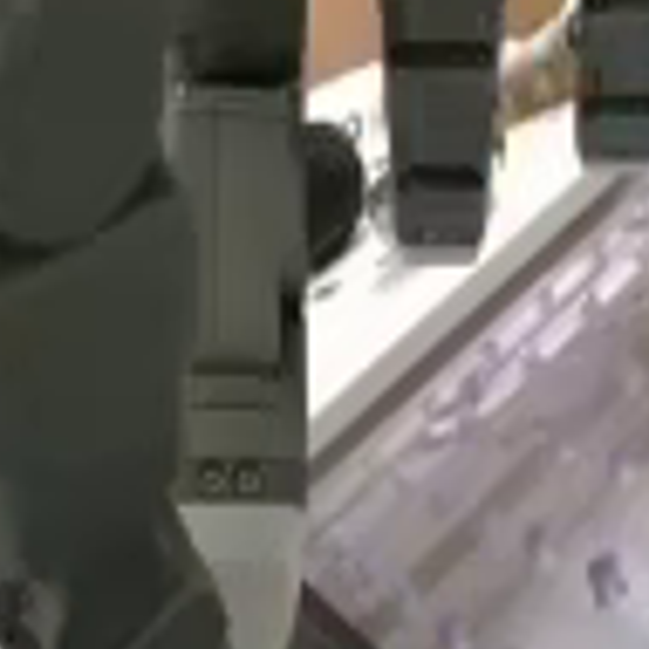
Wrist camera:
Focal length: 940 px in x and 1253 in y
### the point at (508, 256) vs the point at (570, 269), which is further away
the point at (508, 256)

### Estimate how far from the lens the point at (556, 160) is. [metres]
approx. 0.726 meters

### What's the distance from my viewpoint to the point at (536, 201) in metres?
approx. 0.678 meters

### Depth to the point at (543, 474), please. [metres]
approx. 0.227 meters

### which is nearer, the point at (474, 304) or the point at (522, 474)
the point at (522, 474)

